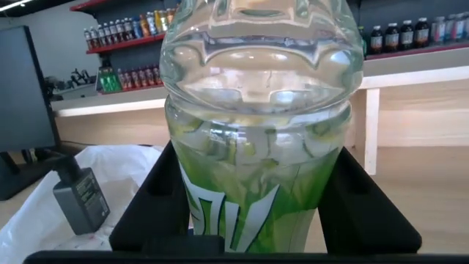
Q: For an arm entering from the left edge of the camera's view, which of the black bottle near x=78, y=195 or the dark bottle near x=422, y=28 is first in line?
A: the black bottle
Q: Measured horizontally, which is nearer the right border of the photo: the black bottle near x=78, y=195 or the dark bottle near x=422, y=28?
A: the dark bottle
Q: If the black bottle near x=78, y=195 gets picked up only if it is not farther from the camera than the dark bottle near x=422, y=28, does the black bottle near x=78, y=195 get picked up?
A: yes
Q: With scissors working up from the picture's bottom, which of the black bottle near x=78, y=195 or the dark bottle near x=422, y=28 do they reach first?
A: the black bottle
